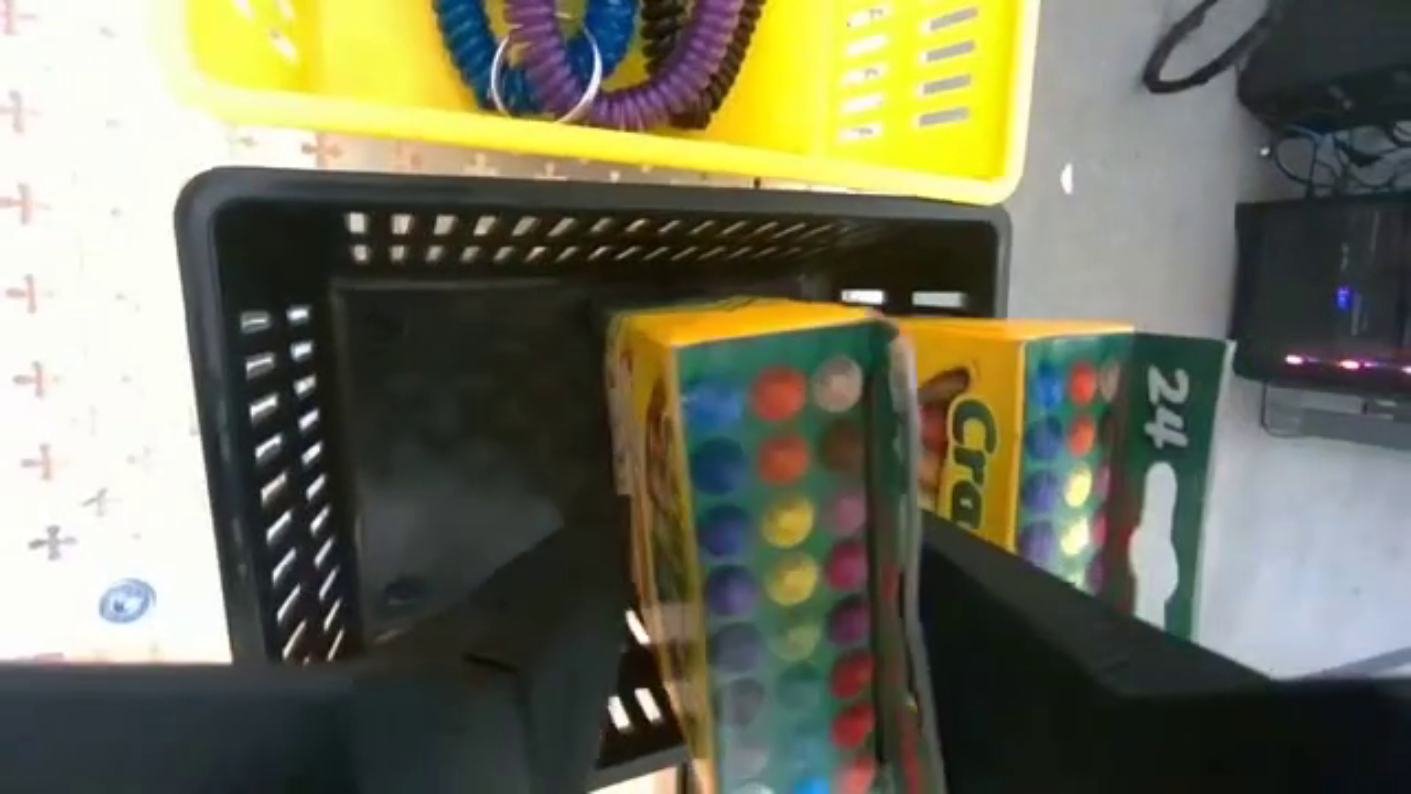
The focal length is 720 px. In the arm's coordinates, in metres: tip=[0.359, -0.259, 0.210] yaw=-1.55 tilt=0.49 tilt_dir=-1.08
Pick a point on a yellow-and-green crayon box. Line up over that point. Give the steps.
Yellow-and-green crayon box: pixel (770, 462)
Spot straight below the gripper: (768, 522)
Offset right in the picture ≈ -0.013 m
Offset up in the picture ≈ 0.016 m
Picture right, in the arm's axes = (cos(yaw), sin(yaw)) = (cos(-1.55), sin(-1.55)) = (0.021, -1.000)
Picture up, in the arm's axes = (-sin(yaw), cos(yaw)) = (1.000, 0.021)
Move = offset right * picture right + offset up * picture up = -0.013 * (0.021, -1.000) + 0.016 * (1.000, 0.021) = (0.016, 0.013) m
Goal = tip + move = (0.359, -0.259) + (0.016, 0.013) = (0.375, -0.246) m
Length of the move = sqrt(0.016^2 + 0.013^2) = 0.021 m
Lined up before the move (within 0.02 m)? 0.021 >= 0.02, so no
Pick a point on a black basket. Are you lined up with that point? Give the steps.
Black basket: pixel (263, 331)
Spot straight below the gripper: (768, 522)
Offset right in the picture ≈ -0.068 m
Offset up in the picture ≈ 0.028 m
Picture right, in the arm's axes = (cos(yaw), sin(yaw)) = (cos(-1.55), sin(-1.55)) = (0.021, -1.000)
Picture up, in the arm's axes = (-sin(yaw), cos(yaw)) = (1.000, 0.021)
Move = offset right * picture right + offset up * picture up = -0.068 * (0.021, -1.000) + 0.028 * (1.000, 0.021) = (0.027, 0.069) m
Goal = tip + move = (0.359, -0.259) + (0.027, 0.069) = (0.386, -0.190) m
Length of the move = sqrt(0.027^2 + 0.069^2) = 0.074 m
Lined up (within 0.02 m)? 0.074 >= 0.02, so no
